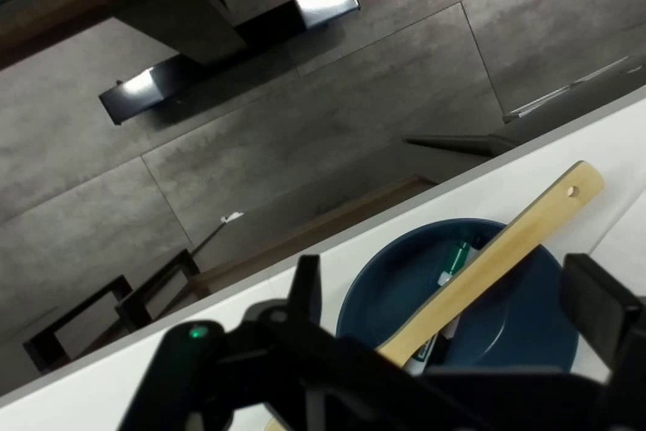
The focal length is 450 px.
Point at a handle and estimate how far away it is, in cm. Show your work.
Pixel: (577, 187)
Opposite edges: (481, 254), (501, 276)
Apparent size = sqrt((501 - 481)^2 + (276 - 254)^2) = 30 px
Actual size: about 2.1 cm
Depth = focal length * actual size / apparent size = 450 * 2.1 / 30 = 31.5 cm
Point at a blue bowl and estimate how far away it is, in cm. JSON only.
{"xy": [515, 330], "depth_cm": 37.1}
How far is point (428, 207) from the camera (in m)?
0.366
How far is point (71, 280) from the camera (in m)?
1.199
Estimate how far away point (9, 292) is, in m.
1.192
